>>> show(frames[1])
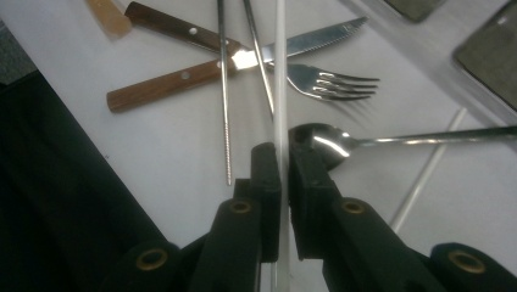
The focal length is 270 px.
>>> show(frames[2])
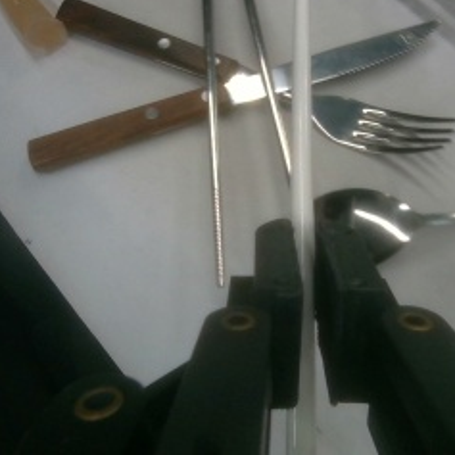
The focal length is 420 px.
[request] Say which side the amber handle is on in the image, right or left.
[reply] left
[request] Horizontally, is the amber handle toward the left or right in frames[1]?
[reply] left
